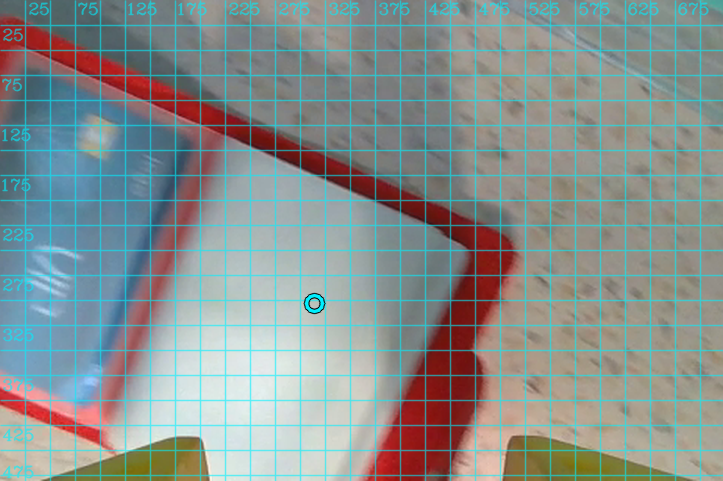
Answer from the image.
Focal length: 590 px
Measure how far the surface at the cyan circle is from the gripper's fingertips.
~0.072 m
